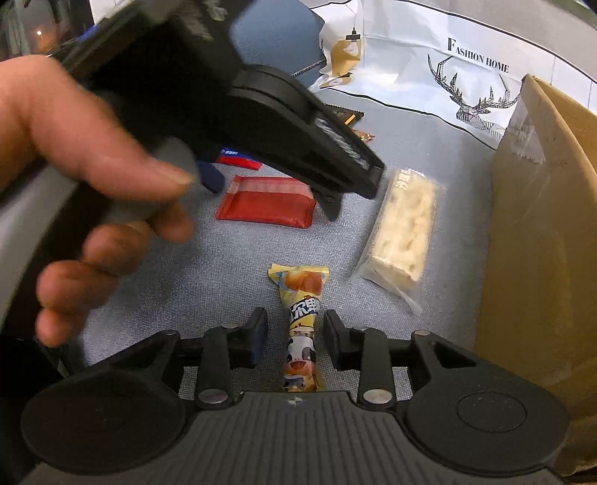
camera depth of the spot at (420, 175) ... 8.8 inches.
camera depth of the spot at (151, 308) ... 7.1 inches.
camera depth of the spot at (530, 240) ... 4.9 inches.
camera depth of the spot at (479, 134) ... 11.9 inches.
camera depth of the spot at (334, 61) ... 16.6 inches.
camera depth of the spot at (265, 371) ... 6.0 inches.
